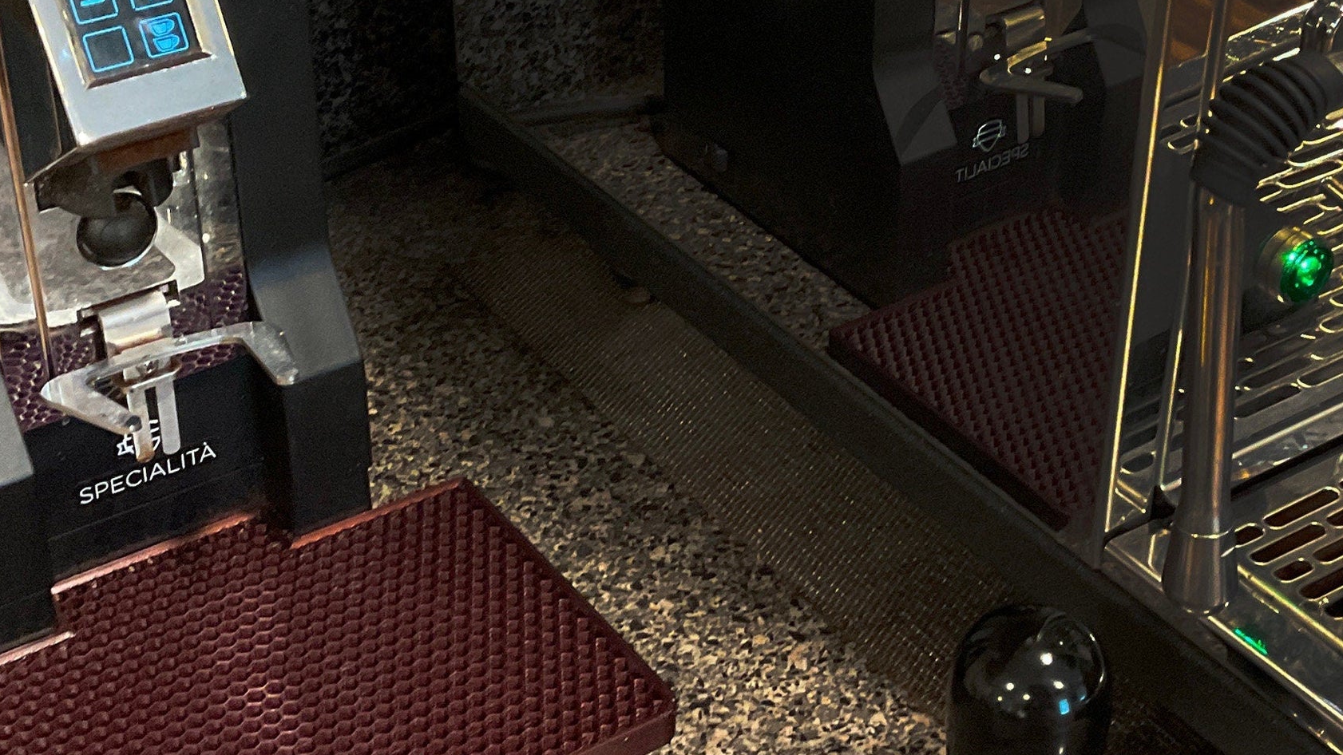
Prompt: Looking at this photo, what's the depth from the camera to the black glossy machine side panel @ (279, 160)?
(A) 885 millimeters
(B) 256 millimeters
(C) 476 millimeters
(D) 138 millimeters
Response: (A) 885 millimeters

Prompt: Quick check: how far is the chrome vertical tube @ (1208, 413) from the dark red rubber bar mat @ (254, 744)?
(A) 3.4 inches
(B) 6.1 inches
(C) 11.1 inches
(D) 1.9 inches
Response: (C) 11.1 inches

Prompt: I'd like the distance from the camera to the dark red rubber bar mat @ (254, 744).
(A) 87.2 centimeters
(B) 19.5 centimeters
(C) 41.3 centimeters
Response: (A) 87.2 centimeters

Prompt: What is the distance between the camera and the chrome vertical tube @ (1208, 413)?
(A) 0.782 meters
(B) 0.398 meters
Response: (A) 0.782 meters

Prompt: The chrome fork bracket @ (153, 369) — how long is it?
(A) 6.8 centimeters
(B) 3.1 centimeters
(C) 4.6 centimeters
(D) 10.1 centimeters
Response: (A) 6.8 centimeters

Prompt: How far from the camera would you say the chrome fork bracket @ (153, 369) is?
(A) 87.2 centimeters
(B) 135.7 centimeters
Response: (A) 87.2 centimeters

